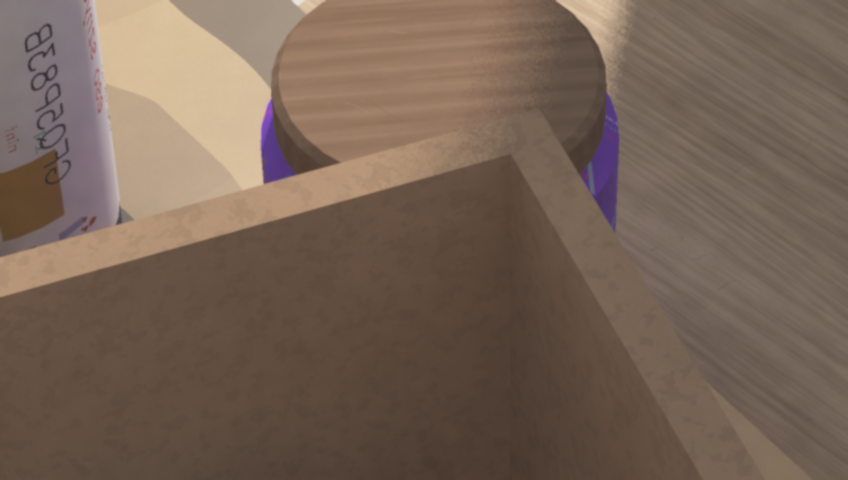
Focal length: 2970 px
Q1. Which is farther from the spot the photo was taken from, pixel (x=81, y=229) or pixel (x=351, y=365)?
A1. The farther one is pixel (x=81, y=229).

Q2. 90 centimetres — is pixel (x=520, y=259) closer than that to the camera?
A2. yes

Q3. From this vantage point, how far off is pixel (x=318, y=383)? In centimetres, please.
A3. About 66.1 centimetres.

Q4. which one closer to camera, pixel (x=311, y=333) or pixel (x=621, y=161)?
A4. pixel (x=311, y=333)

